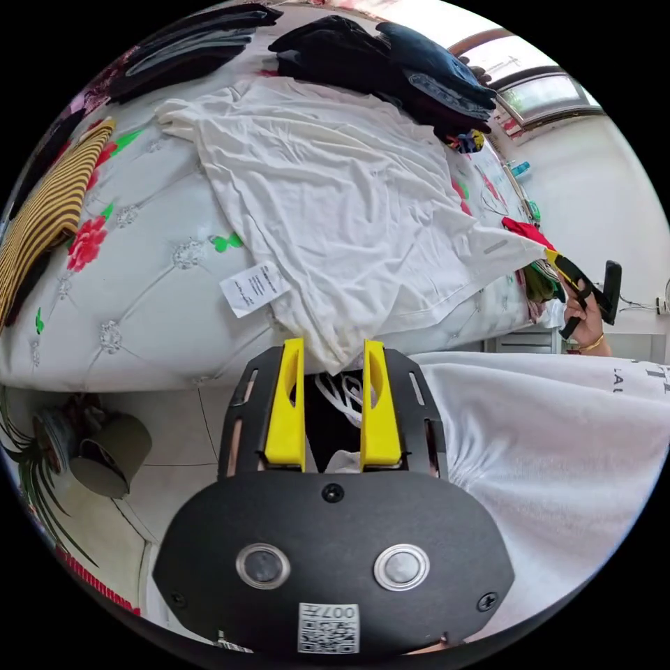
Q1. I'm wondering how far the spot at pixel (344,283) is from the spot at pixel (416,312). (Unit: mm)
A1. about 130 mm

Q2. Is distance camera to the spot at pixel (328,268) smaller than 200 mm? Yes or no?
A2. no

Q3. Camera-to-spot at pixel (259,174) range (mm)?
A3. about 205 mm

